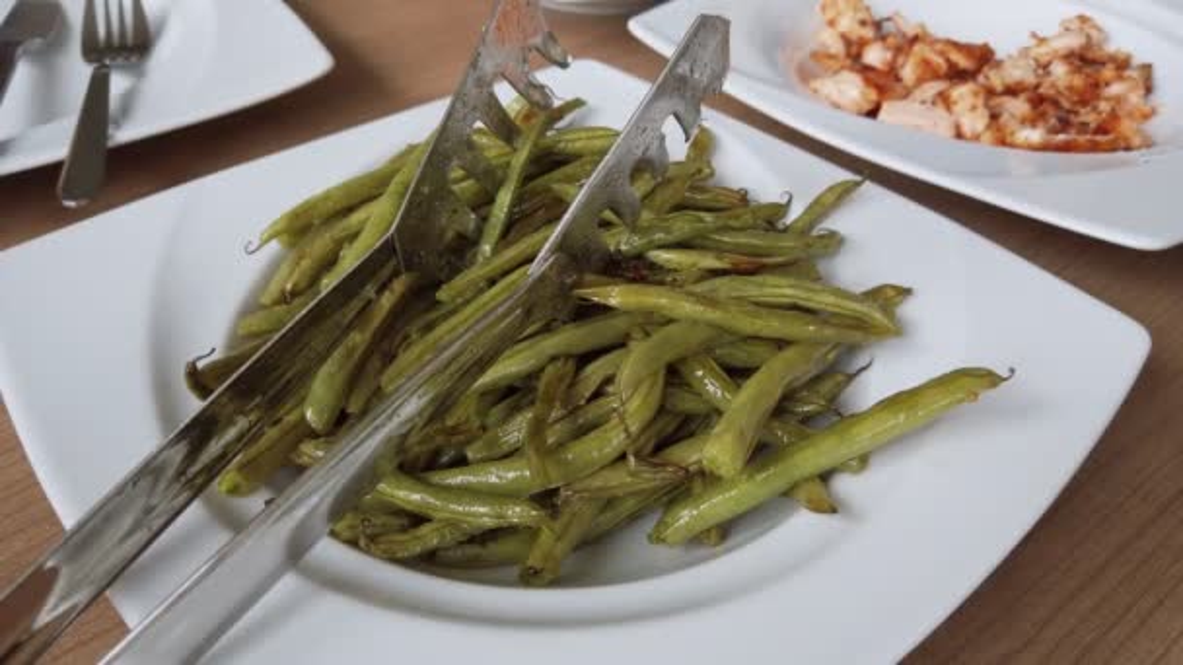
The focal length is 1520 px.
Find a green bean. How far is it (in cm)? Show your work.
Pixel: (822, 454)
Opposite edges: (650, 535), (993, 372)
Span in pixels = √((993 − 650)² + (535 − 372)²) = 380 px
Actual span ≈ 11.1 cm
Depth = focal length × actual span / span in pixels = 1520 × 11.1 / 380 = 44.4 cm
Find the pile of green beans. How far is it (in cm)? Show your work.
Pixel: (594, 382)
Opposite edges: (185, 370), (997, 376)
Span in pixels = √((997 − 185)² + (376 − 370)²) = 812 px
Actual span ≈ 25.2 cm
Depth = focal length × actual span / span in pixels = 1520 × 25.2 / 812 = 47.2 cm
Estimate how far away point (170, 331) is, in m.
0.49
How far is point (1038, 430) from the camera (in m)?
0.45
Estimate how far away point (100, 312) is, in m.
0.49
